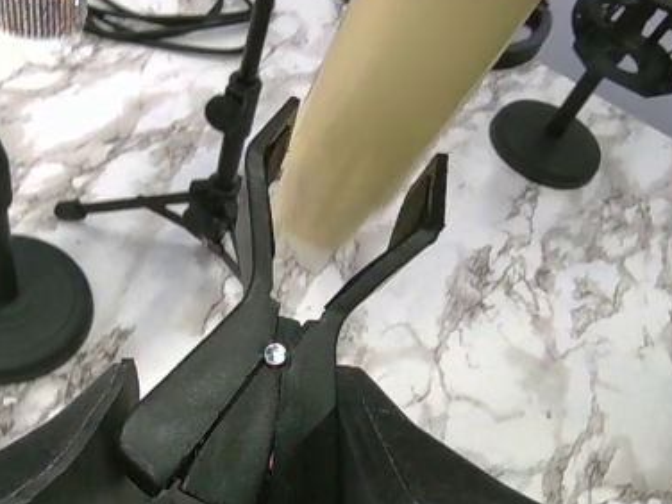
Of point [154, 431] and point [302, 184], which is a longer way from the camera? point [302, 184]
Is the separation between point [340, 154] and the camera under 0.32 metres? Yes
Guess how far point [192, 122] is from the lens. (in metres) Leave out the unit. 0.601
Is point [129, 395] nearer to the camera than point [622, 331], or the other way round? point [129, 395]
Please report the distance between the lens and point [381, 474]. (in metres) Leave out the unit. 0.088
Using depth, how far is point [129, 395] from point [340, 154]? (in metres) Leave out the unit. 0.070
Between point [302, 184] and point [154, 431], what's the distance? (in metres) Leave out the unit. 0.075
